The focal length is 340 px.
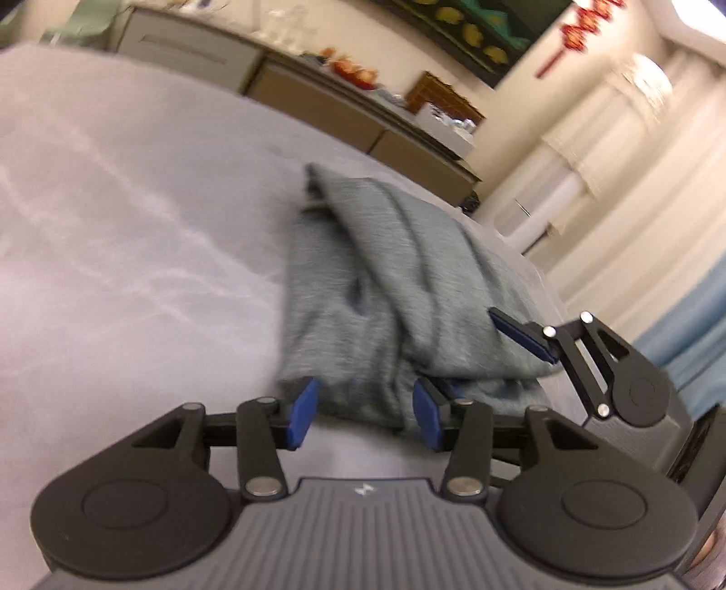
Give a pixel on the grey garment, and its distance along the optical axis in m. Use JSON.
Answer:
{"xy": [386, 290], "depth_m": 0.197}

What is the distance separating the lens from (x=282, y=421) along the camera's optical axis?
9.5 cm

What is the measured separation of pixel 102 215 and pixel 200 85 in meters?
0.324

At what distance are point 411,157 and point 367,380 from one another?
4.522 feet

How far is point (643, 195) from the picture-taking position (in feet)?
4.186

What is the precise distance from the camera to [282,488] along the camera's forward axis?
0.198 ft

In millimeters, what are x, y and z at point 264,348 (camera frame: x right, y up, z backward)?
(-57, -23, -184)

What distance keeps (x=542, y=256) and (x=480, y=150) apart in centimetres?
71.4

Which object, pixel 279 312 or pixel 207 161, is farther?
pixel 207 161

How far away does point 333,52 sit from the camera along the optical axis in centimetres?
121.5

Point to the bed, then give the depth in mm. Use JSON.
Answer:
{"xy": [113, 204], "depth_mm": 170}

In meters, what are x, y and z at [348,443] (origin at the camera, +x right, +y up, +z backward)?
(-0.010, -0.075, -0.175)

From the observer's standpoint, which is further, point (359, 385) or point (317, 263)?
point (317, 263)

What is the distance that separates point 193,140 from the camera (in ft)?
0.875

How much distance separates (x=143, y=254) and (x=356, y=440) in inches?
6.50

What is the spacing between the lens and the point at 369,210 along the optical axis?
22.5 centimetres

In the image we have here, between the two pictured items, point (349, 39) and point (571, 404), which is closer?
point (571, 404)

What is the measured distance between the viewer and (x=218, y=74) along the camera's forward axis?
3.172ft

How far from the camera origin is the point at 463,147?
1.340 m
